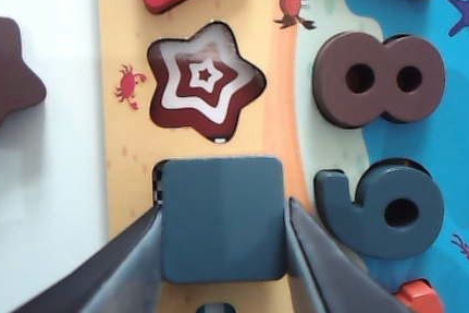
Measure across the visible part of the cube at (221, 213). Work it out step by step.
Physical span ≈ 3.1 cm
Edge pixels: (219, 158), (224, 281)
Span in pixels = sqrt((224 - 219)^2 + (281 - 158)^2) = 123 px
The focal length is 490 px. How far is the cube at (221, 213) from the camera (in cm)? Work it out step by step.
Depth = focal length * physical span / span in pixels = 490 * 3.1 / 123 = 12.3 cm
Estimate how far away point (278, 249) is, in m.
0.125
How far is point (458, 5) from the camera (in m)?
0.151
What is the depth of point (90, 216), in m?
0.144
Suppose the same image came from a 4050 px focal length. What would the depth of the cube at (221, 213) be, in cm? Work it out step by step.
Depth = focal length * physical span / span in pixels = 4050 * 3.1 / 123 = 102.1 cm
